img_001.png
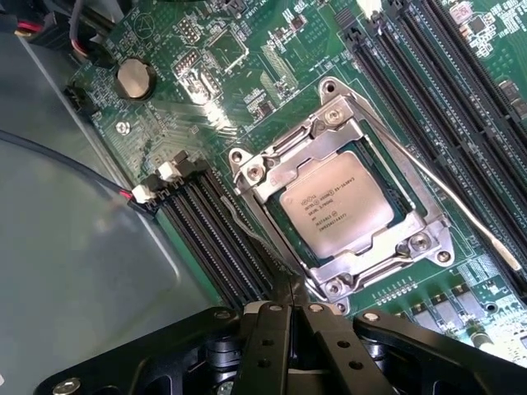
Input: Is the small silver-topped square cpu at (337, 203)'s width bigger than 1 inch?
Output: Yep.
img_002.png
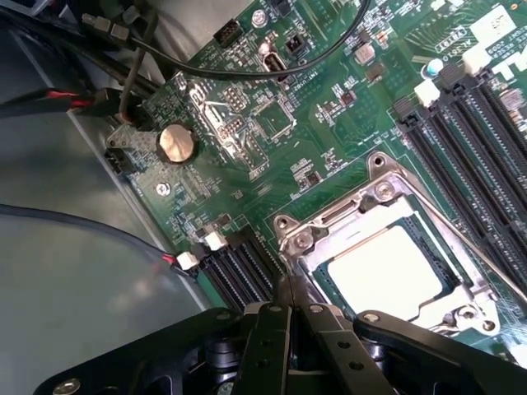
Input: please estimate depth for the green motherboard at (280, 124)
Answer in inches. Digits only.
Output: 6.4
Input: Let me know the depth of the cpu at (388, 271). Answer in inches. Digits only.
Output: 6.1
